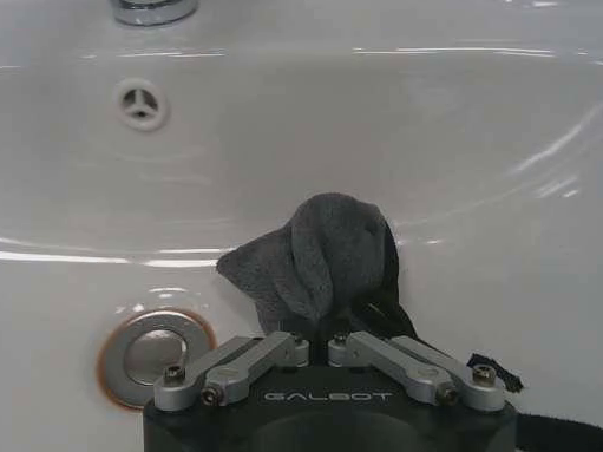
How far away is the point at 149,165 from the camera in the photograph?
0.251 meters

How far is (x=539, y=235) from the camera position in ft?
0.816

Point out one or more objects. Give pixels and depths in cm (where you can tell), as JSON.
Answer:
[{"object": "chrome drain ring", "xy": [152, 353]}, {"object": "dark grey towel", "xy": [325, 260], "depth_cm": 21.7}]

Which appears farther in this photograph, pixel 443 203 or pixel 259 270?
pixel 443 203

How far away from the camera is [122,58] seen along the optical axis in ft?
0.755

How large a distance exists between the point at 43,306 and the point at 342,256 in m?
0.175

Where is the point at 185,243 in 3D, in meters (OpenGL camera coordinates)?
(-0.067, -0.010, -0.264)

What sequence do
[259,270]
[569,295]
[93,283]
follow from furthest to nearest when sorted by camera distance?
[93,283] > [569,295] > [259,270]

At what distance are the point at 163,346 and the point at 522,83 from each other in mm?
227

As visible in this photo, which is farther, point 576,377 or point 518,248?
point 518,248

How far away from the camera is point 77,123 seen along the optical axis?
0.240 meters

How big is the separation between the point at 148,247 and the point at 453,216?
172 mm

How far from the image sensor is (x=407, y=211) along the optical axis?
0.250 m

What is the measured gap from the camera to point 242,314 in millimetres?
253

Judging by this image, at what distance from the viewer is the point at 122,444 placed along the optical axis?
0.717 ft

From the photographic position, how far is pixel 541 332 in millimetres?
232

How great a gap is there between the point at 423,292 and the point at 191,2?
20.0 centimetres

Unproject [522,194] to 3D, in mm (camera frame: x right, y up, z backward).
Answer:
(116, 17, -246)
